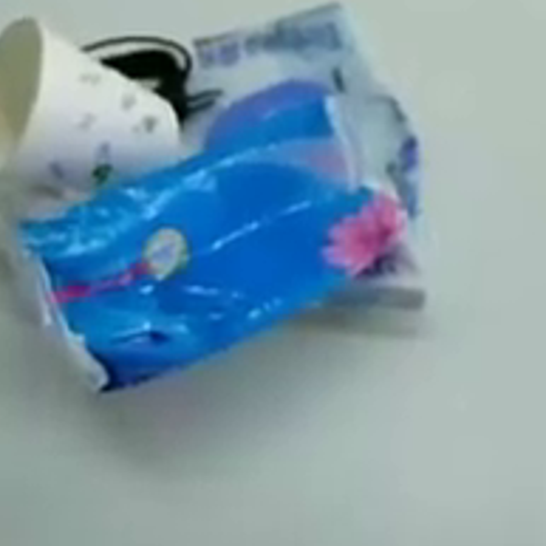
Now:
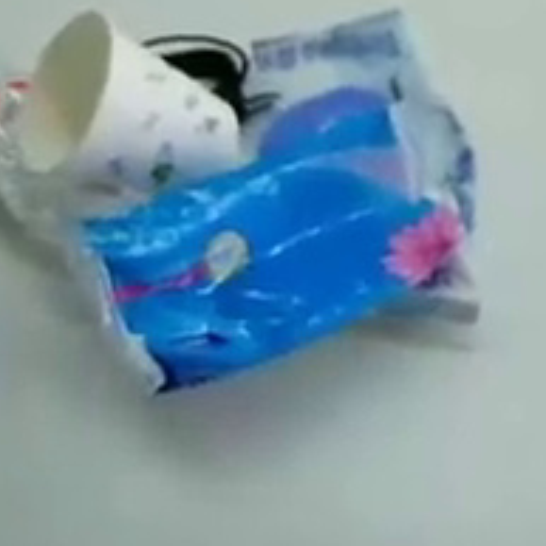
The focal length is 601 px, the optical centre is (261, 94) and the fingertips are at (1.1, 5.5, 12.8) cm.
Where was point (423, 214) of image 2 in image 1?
[362, 202]
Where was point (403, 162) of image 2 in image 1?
[340, 152]
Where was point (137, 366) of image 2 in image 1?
[79, 366]
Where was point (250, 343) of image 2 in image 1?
[190, 339]
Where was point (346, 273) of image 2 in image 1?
[285, 265]
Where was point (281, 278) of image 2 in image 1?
[221, 273]
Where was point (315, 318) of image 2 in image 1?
[255, 311]
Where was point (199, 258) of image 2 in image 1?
[138, 256]
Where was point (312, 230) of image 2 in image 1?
[252, 224]
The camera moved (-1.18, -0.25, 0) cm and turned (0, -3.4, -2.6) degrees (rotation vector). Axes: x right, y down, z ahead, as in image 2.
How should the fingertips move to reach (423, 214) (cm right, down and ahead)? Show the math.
Same point in image 1: (362, 202)
Lens distortion: too large to triangulate
Depth ≈ 22.0 cm
Right of the camera ≈ 6.2 cm
Down from the camera ≈ 4.6 cm
Offset = (right, down, depth) - fingertips = (6.2, 4.6, 22.0) - (1.1, 5.5, 12.8) = (5.1, -0.9, 9.2) cm
Between the fingers? no
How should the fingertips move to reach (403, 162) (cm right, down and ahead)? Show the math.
Same point in image 1: (340, 152)
Lens distortion: too large to triangulate
Depth ≈ 23.2 cm
Right of the camera = (x - centre x) · depth / focal length = (403 - 261) · 23.2 / 601 = 5.5 cm
Down from the camera = (y - centre y) · depth / focal length = (162 - 94) · 23.2 / 601 = 2.6 cm
Offset = (right, down, depth) - fingertips = (5.5, 2.6, 23.2) - (1.1, 5.5, 12.8) = (4.4, -2.9, 10.4) cm
Between the fingers? no
